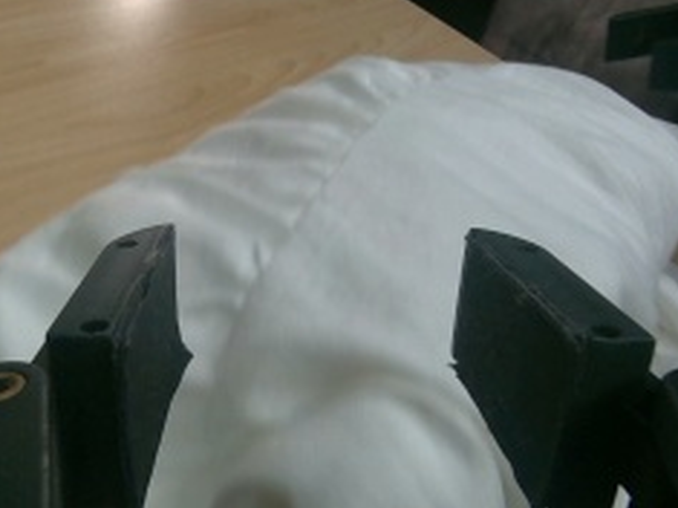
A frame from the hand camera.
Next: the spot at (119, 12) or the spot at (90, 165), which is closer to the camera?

The spot at (90, 165)

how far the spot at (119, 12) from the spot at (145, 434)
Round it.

Around 41 cm

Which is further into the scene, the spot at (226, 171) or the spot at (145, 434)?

The spot at (226, 171)

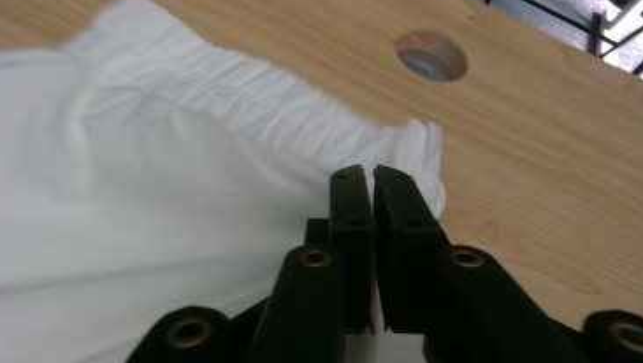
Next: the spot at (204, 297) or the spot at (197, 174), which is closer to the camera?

The spot at (204, 297)

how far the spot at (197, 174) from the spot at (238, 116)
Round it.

Around 4 cm

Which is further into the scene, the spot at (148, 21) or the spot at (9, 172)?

The spot at (148, 21)

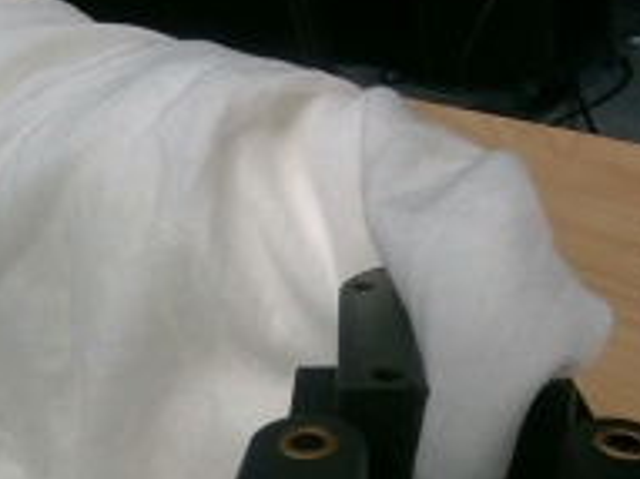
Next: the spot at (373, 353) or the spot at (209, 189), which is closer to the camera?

The spot at (373, 353)

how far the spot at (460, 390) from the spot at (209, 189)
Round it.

Around 7 cm

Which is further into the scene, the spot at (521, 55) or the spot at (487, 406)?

The spot at (521, 55)

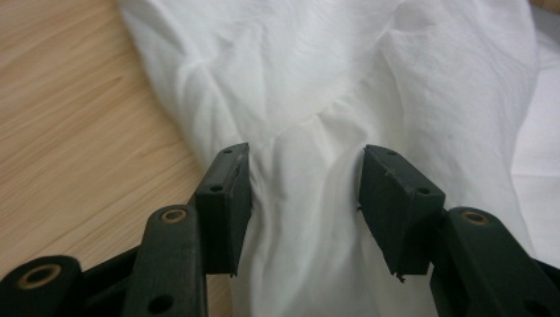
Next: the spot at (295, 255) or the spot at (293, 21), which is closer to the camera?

The spot at (295, 255)

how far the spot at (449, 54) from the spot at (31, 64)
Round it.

Around 26 cm

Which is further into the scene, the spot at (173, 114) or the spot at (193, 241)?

The spot at (173, 114)

